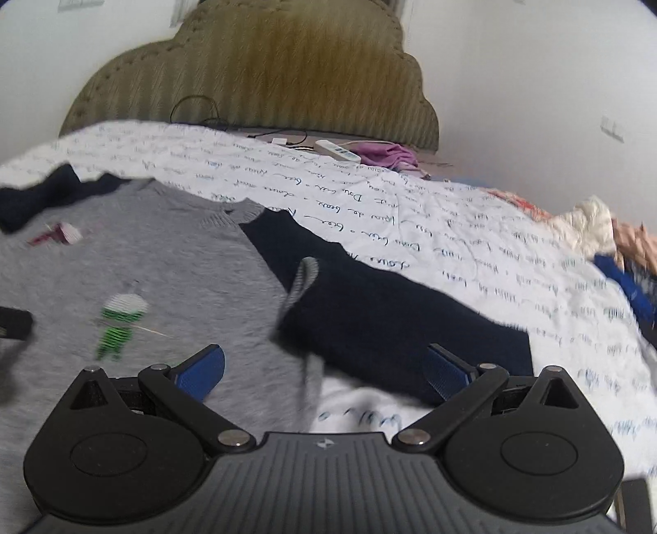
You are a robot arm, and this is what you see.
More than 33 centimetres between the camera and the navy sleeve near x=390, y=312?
no
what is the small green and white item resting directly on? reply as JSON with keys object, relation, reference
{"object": "small green and white item", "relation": "on", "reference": "grey top"}
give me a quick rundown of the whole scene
A grey top with dark sleeves is laid out on a bed with a white sheet covered in blue and grey handwriting-style print. An olive scalloped headboard stands at the back, with a cable and some purple fabric near it, and more fabric is piled on the right. The black gripper jaws are in the foreground and aren't holding anything.
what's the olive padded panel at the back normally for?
It's a headboard, used to finish the head end of a bed and give people something to lean back on.
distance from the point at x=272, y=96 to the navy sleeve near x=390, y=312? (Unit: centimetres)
116.5 centimetres
